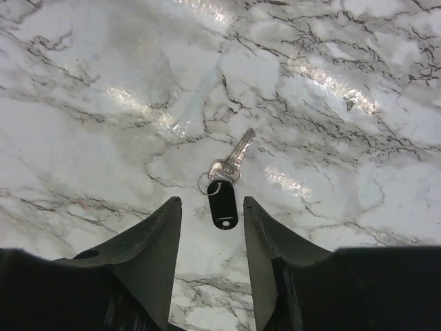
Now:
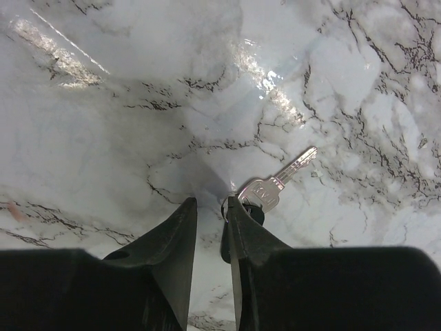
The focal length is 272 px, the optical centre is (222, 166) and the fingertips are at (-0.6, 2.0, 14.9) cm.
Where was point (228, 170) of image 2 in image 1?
[196, 157]
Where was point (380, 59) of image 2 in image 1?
[275, 55]
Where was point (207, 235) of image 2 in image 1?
[198, 208]
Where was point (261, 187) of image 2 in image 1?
[223, 166]
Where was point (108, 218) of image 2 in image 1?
[131, 202]
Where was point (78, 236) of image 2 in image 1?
[118, 217]
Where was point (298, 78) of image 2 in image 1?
[219, 85]
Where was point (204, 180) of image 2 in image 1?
[182, 167]
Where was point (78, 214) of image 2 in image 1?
[114, 201]
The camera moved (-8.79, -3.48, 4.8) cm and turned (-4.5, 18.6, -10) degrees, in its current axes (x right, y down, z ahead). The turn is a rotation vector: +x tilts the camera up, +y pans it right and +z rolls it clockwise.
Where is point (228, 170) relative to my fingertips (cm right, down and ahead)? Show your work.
In image 1: (196, 157)
Lens distortion: small
With the camera's turn undone = (196, 157) rotated by (4.5, -18.6, 10) degrees = (105, 121)
Disparity in x = 105 − 228 = -123 px
Pixels from centre = 105 − 222 = -117 px
Depth = (focal length × move right − pixels from centre × move ahead) / disparity = (272 × (-8.79) − (-117) × 4.8) / (-123) = (-2390.88 − (-561.6)) / (-123) = -1829.28 / (-123) = 14.9 cm
Right of the camera = (x − centre x) × depth / focal length = (228 − 222) × 14.9 / 272 = 0.3 cm
Down from the camera = (y − centre y) × depth / focal length = (170 − 166) × 14.9 / 272 = 0.2 cm
Offset = (right, down, depth) − fingertips = (0.3, 0.2, 14.9) − (-0.6, 2.0, 14.9) = (0.9, -1.8, 0.0) cm
Is that point where the fingertips would close? maybe
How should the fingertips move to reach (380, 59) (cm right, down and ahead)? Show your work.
In image 1: (275, 55)
Lens distortion: small
With the camera's turn undone = (275, 55) rotated by (4.5, -18.6, 10) degrees = (207, 35)
Disparity in x = 207 − 380 = -173 px
Pixels from centre = 207 − 222 = -15 px
Depth = (focal length × move right − pixels from centre × move ahead) / disparity = (272 × (-8.79) − (-15) × 4.8) / (-173) = (-2390.88 − (-72)) / (-173) = -2318.88 / (-173) = 13.4 cm
Right of the camera ≈ 7.9 cm
Down from the camera ≈ -5.4 cm
Offset = (right, down, depth) − fingertips = (7.9, -5.4, 13.4) − (-0.6, 2.0, 14.9) = (8.5, -7.4, -1.5) cm
Is that point where the fingertips would close? no
